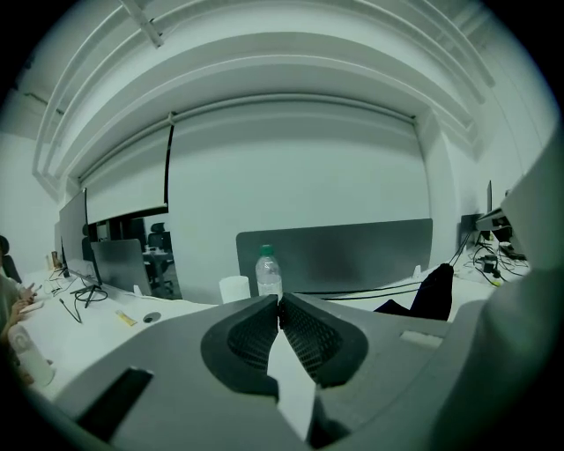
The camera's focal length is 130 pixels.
Q: What depth would a depth sensor at the camera report for the spot at x=347, y=179 in cm? Round it. Format: JSON
A: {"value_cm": 63}
Q: The spot at x=339, y=194 and the spot at x=263, y=274: distance in cm? Round it. Format: JSON
A: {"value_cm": 55}
Q: Is the spot at x=394, y=276 nearer than 20 cm to the camera or not? Format: JSON
A: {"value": false}
Q: The spot at x=339, y=194 vs the spot at x=324, y=229: how much deeper into the scene is the first in cm? Round it. Format: JSON
A: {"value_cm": 26}
Q: Which one's nearer, the spot at x=263, y=274 or the spot at x=196, y=136? Format: JSON
A: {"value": "spot at x=263, y=274"}
Q: What's the distance from my viewpoint to the spot at x=315, y=334 in cm? Round it. Format: JSON
A: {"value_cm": 7}
